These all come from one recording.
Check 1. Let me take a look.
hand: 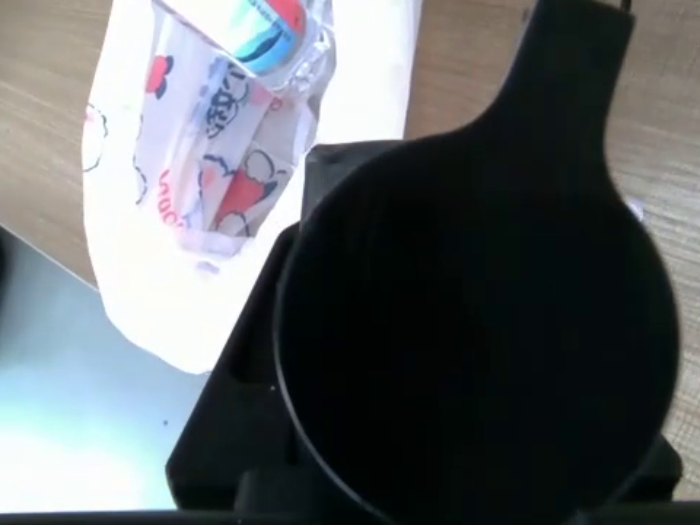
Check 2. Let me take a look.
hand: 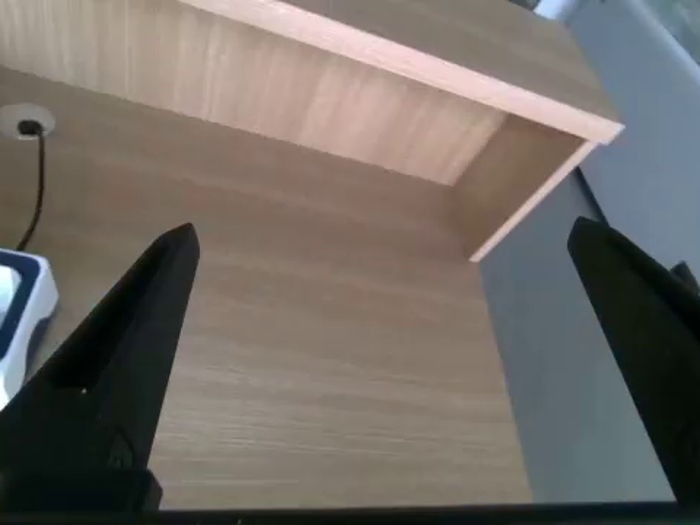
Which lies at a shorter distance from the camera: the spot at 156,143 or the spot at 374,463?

The spot at 374,463

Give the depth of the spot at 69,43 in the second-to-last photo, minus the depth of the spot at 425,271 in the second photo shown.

-18.1 cm

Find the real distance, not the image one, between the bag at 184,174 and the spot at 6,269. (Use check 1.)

158.7 cm

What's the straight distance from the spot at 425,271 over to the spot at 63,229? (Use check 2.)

42.7 cm

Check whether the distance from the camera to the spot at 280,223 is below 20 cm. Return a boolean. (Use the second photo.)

False

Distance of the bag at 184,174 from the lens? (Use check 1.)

34.7 cm

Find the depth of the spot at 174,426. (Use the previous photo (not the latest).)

119.8 cm

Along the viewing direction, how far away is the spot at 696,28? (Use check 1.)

23.8 cm

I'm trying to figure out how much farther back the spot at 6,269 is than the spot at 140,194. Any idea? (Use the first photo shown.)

122.2 cm

